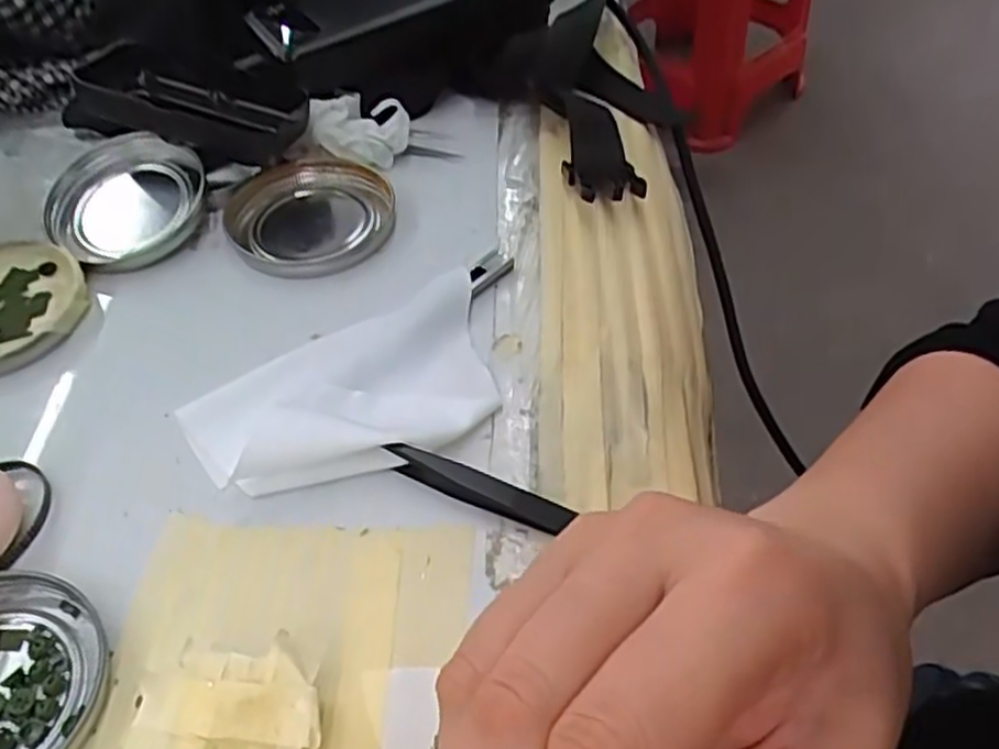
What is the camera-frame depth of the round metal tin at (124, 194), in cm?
37.9
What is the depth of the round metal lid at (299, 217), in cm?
37.7
